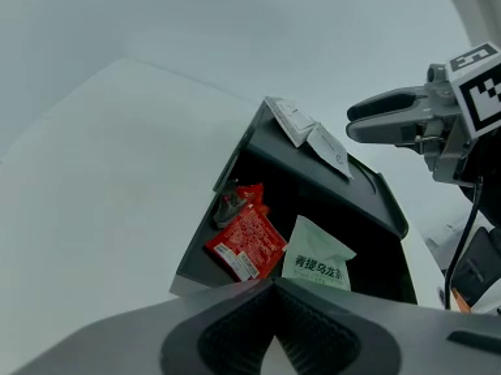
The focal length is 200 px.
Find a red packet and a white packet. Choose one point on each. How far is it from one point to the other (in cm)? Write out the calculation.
Red packet: pixel (249, 246), depth ≈ 17.7 cm
White packet: pixel (316, 258), depth ≈ 20.4 cm
Difference in the image plane ≈ 7.3 cm
Depth difference = 20.4 − 17.7 = 2.7 cm
Total distance = √(difference in the image plane² + depth difference²) = √(7.3² + 2.7²) = 7.8 cm
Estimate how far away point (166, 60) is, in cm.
35.0
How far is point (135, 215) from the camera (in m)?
0.152
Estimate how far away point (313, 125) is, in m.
0.267
